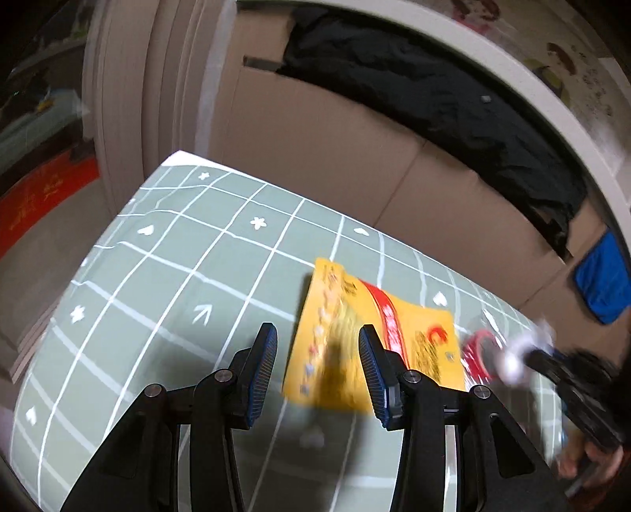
[request] Give an estimate of the distance between the spot at column 150, row 170 and the spot at column 405, row 169. Use meters. Format: JSON
[reply] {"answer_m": 0.595}
[request] the depth at the spot at column 153, row 283, in meters? Format: JSON
[reply] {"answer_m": 0.145}
[request] Ranking the spot at column 334, row 284 and the spot at column 150, row 170 by distance from the camera, which comes out farther? Format: JSON
[reply] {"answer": "spot at column 150, row 170"}
[request] Estimate the camera's range to the spot at column 405, row 169. Use meters. Format: JSON
[reply] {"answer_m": 0.420}
[request] Need depth of the spot at column 318, row 177 from the camera. Use meters. Format: JSON
[reply] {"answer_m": 0.512}
[request] Out of the spot at column 519, row 250 and the spot at column 483, row 370, which is closer in? Format: JSON
[reply] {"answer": "spot at column 483, row 370"}
